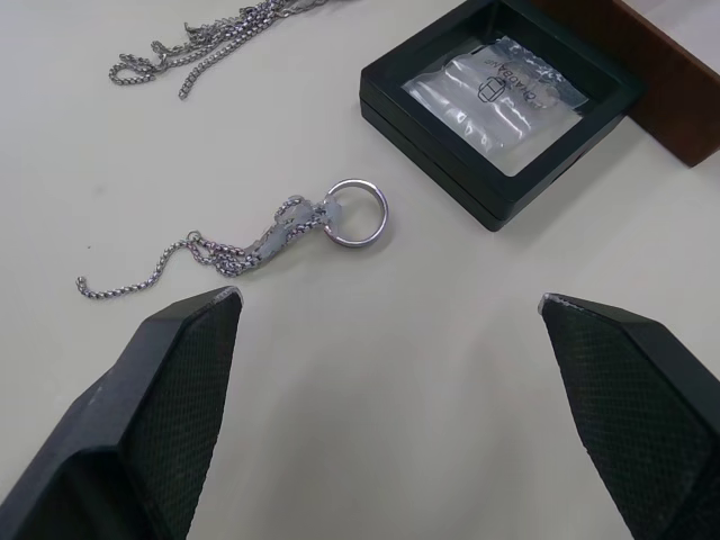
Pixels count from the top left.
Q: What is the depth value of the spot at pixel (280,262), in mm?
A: 139 mm
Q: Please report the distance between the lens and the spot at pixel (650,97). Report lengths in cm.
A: 15.1 cm
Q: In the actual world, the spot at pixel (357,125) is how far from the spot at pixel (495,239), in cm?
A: 6.5 cm
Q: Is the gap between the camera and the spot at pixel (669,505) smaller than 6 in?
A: Yes
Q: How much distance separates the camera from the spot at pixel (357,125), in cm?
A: 16.1 cm
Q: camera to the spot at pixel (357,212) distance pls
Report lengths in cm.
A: 14.6 cm
